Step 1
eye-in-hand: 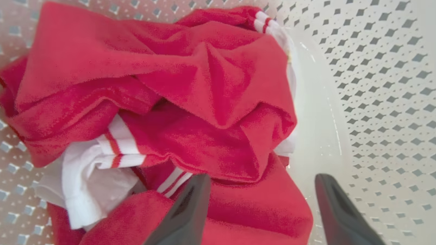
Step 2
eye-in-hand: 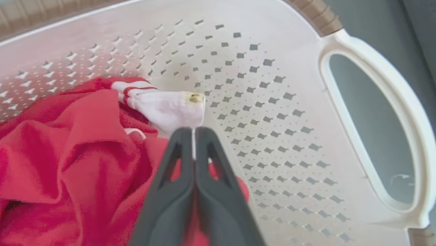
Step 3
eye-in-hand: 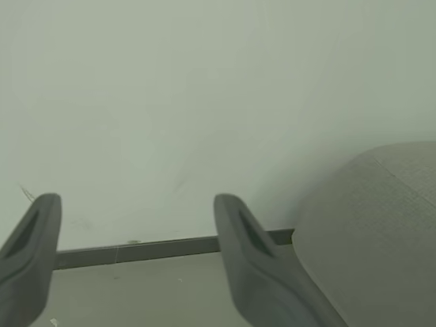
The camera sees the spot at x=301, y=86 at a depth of 664mm.
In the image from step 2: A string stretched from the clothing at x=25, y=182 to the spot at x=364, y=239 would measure 177mm.
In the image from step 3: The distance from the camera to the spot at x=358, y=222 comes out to 616mm.
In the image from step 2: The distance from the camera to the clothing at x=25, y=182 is 138mm.
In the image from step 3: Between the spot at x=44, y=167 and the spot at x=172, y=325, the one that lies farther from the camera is the spot at x=172, y=325.
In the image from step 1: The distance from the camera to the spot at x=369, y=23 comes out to 185mm.
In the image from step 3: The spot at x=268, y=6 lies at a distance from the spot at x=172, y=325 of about 529mm.
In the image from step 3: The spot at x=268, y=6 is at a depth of 551mm.
